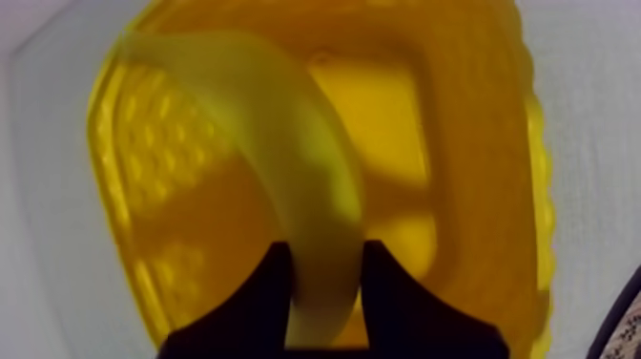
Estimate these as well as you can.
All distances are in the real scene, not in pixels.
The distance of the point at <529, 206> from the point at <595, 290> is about 89 millimetres.
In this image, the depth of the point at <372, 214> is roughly 222 millimetres.
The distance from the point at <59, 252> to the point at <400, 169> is 366 millimetres.
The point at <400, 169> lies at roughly 218 millimetres from the camera.
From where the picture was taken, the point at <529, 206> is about 210 millimetres away.
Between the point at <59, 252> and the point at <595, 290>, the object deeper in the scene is the point at <59, 252>.
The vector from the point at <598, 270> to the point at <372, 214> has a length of 172 millimetres.
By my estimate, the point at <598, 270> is 200 millimetres from the camera.
